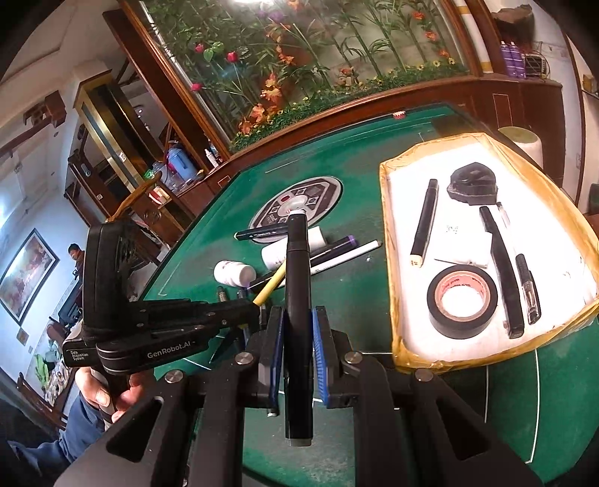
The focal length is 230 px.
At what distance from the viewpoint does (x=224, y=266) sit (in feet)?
1.022

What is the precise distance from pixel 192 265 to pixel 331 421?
427 millimetres

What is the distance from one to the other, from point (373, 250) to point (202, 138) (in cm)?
182.5

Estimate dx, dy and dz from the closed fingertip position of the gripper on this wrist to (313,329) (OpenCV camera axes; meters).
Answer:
(0.006, 0.000, -0.023)

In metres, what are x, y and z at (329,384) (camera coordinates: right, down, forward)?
(0.011, 0.044, 0.068)

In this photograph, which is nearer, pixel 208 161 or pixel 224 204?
pixel 224 204

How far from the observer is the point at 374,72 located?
974 millimetres

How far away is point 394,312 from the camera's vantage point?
0.144 meters

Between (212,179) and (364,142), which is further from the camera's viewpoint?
(212,179)

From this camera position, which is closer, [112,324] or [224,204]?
[112,324]

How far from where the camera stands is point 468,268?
5.94 inches

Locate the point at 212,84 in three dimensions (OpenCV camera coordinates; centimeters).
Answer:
(-60.4, -118.2, 121.8)

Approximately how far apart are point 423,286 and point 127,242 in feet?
0.825

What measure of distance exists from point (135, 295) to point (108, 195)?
1784 mm

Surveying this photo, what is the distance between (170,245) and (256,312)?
123.5cm

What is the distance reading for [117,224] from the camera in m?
0.116

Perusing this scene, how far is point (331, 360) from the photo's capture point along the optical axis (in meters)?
0.077

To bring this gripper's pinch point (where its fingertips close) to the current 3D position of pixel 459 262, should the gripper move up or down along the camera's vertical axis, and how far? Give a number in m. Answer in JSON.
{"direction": "up", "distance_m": 0.028}

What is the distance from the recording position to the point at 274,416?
16.1cm

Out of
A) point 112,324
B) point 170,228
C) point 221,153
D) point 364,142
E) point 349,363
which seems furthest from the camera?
point 221,153

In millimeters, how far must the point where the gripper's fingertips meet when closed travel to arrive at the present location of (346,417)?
95

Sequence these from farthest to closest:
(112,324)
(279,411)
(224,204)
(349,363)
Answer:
(224,204) > (279,411) > (112,324) > (349,363)

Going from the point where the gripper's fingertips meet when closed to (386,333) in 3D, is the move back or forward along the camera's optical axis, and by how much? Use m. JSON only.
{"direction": "forward", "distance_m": 0.045}

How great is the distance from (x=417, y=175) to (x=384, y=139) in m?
0.240

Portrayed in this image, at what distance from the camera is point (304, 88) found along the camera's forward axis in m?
1.163

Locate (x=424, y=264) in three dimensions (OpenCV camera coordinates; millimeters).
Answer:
(120, 11, 196)

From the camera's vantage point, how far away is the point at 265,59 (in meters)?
1.038
